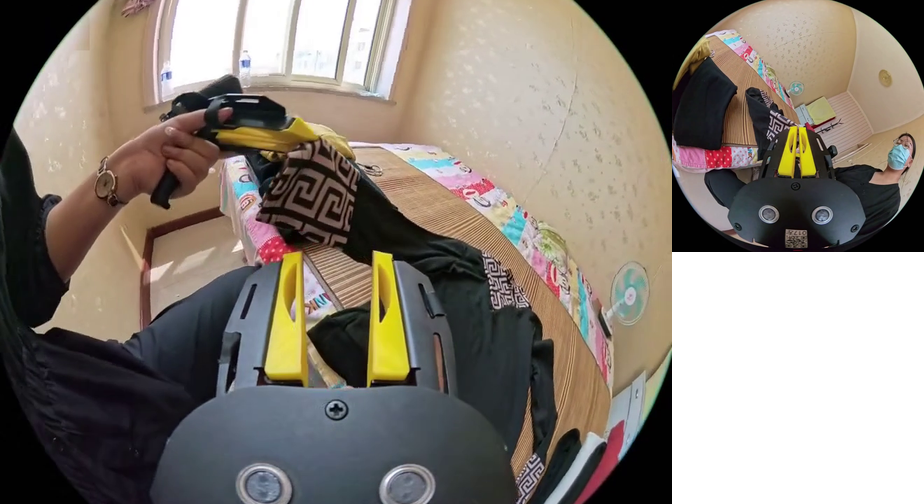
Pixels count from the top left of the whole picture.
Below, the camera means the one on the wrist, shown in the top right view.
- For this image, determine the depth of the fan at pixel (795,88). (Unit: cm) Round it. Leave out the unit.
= 160
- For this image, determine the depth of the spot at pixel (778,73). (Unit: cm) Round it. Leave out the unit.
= 135
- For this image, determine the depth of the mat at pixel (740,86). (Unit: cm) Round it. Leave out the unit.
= 35
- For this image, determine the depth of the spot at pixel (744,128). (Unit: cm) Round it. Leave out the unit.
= 31
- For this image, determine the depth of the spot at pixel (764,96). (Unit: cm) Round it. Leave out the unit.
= 58
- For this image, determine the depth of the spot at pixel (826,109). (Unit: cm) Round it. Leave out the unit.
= 256
